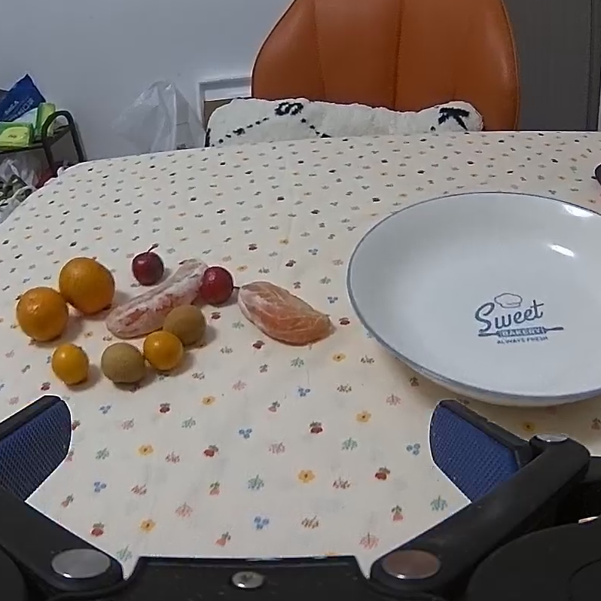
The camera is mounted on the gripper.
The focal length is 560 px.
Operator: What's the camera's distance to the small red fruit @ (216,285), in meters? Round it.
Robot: 0.39 m
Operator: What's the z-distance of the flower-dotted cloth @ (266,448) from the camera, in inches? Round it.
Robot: 11 in
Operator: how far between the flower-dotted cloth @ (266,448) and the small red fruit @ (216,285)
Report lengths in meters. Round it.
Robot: 0.14 m
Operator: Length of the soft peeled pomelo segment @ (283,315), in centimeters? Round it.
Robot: 6 cm
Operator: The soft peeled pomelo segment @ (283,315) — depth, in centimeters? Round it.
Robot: 34 cm
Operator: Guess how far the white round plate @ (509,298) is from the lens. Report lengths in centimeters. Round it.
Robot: 34 cm
